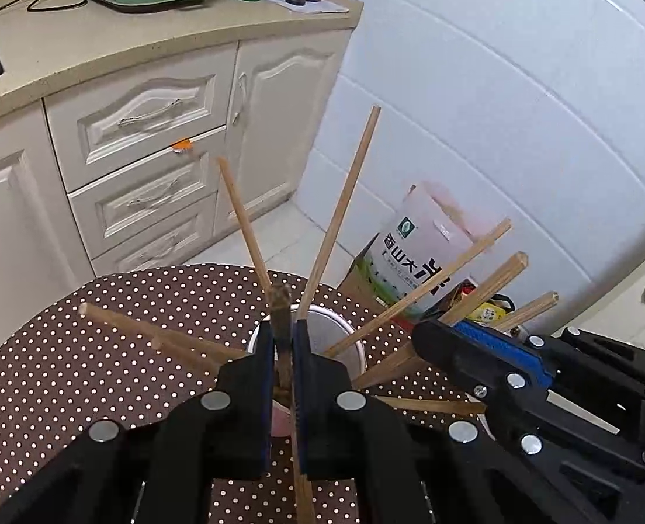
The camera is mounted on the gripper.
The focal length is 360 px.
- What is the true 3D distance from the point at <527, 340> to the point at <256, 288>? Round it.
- about 28 cm
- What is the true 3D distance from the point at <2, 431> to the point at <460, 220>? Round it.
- about 106 cm
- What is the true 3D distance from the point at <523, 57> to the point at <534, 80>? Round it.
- about 6 cm
